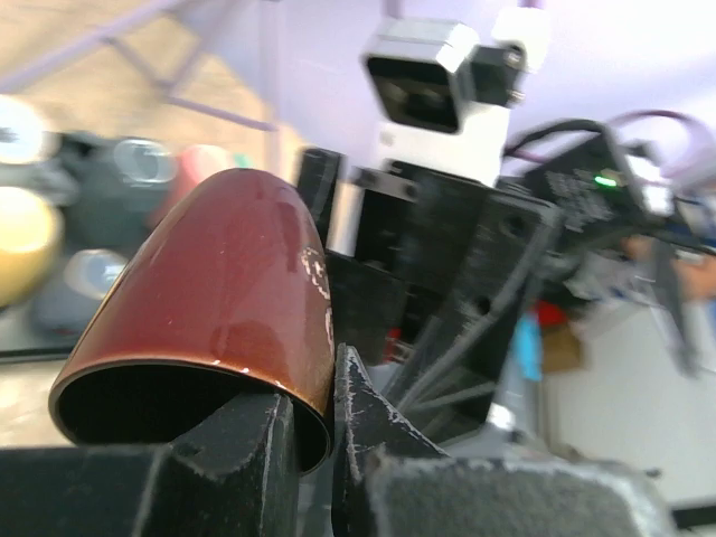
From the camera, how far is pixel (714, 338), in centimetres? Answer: about 239.3 centimetres
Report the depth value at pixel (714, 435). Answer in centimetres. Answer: about 214.1 centimetres
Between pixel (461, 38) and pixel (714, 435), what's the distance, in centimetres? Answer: about 262.4 centimetres
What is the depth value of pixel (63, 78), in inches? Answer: about 21.4 inches
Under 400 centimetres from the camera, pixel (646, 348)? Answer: yes
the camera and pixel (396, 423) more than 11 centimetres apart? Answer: no
